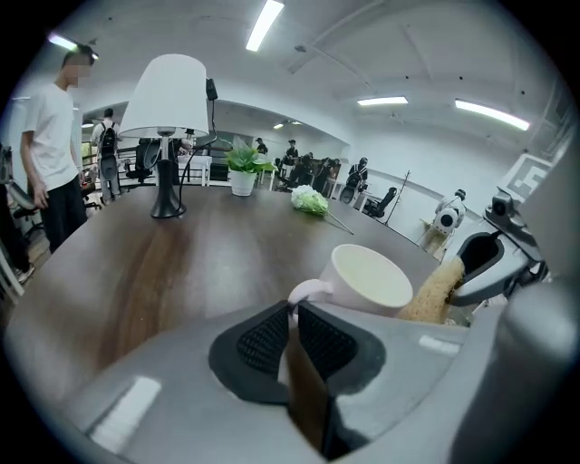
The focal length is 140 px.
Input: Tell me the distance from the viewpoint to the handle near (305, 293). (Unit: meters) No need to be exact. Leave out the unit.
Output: 0.11
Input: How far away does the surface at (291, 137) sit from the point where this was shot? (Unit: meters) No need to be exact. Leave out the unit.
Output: 4.11
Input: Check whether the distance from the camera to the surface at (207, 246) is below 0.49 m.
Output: yes
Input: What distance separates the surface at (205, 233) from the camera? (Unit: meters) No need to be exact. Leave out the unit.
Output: 0.26
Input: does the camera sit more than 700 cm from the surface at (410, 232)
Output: no
